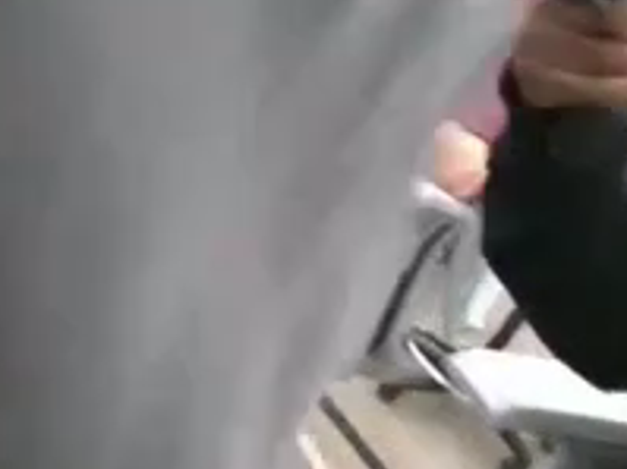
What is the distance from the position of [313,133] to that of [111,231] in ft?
0.062

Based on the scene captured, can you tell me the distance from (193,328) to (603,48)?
0.414 m

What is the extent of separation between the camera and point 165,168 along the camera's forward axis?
0.072 metres

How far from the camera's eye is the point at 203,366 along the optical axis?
0.075 metres

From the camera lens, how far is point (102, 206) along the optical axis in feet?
0.229

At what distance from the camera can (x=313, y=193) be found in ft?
0.268

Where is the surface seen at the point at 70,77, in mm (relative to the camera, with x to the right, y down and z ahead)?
(-16, -11, 68)

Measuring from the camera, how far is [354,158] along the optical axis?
84mm

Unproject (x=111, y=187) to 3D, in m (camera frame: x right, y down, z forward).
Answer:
(-0.014, -0.003, 0.070)

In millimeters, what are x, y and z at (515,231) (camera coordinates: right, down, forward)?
(95, 0, 532)

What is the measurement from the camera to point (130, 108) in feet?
0.230

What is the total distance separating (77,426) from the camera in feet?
0.231

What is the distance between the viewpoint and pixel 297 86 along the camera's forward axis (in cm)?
7.9

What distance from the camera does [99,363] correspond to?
7.1cm
